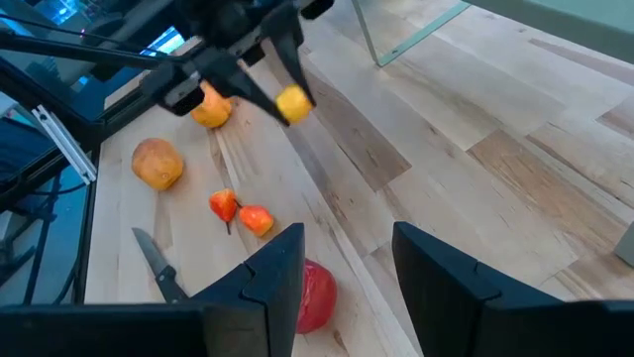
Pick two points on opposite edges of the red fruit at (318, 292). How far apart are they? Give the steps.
Physical size ≈ 4.4 cm
Endpoints: (314, 329), (322, 267)
Size in the image = √((322 - 314)² + (329 - 267)²) = 63 px
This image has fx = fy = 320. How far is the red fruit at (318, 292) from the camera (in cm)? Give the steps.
Distance from the camera = focal length × physical size / size in the image = 320 × 4.4 / 63 = 22.3 cm
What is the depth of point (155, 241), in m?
0.395
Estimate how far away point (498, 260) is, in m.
0.232
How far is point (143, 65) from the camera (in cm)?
57.5
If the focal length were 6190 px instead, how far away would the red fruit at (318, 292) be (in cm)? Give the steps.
Distance from the camera = focal length × physical size / size in the image = 6190 × 4.4 / 63 = 432.3 cm
